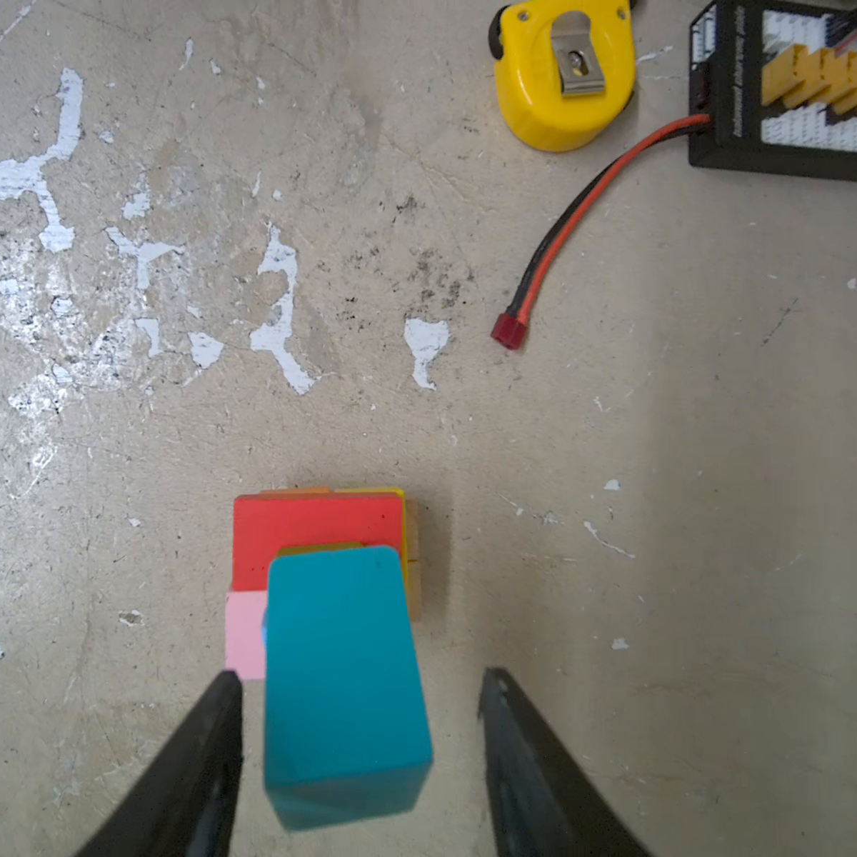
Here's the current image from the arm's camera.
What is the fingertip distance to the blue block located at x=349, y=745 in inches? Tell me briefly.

Around 0.4in to the blue block located at x=349, y=745.

